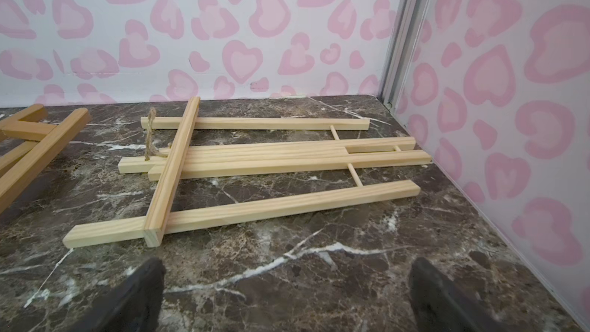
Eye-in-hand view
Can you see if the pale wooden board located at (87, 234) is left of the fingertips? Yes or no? Yes
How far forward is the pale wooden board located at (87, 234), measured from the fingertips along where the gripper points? Approximately 9.3 cm
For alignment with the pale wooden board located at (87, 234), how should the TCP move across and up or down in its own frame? Left by 17.3 cm; down by 8.6 cm
